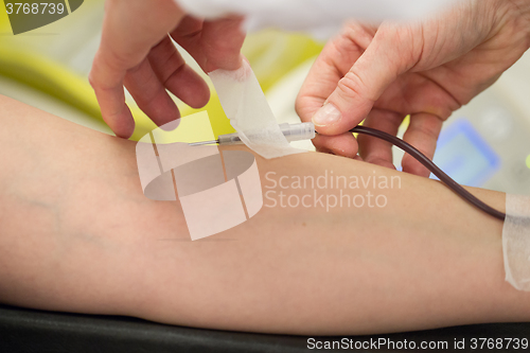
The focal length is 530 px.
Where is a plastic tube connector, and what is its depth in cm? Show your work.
Location: (285, 129)
Opposite edges: (218, 140), (314, 129)
Span in the image = sqrt((314 - 218)**2 + (140 - 129)**2) = 97 px
Actual span ~ 4.7 cm
Distance = focal length * actual span / span in the image = 530 * 4.7 / 97 = 25.7 cm
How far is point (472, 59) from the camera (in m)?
0.329
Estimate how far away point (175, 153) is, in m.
0.247
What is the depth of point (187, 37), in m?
0.268
